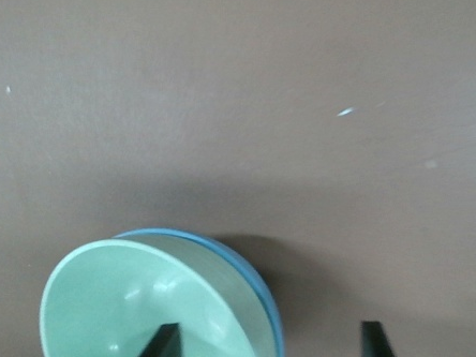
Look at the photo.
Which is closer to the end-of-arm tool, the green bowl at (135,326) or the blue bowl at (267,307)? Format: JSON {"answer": "blue bowl"}
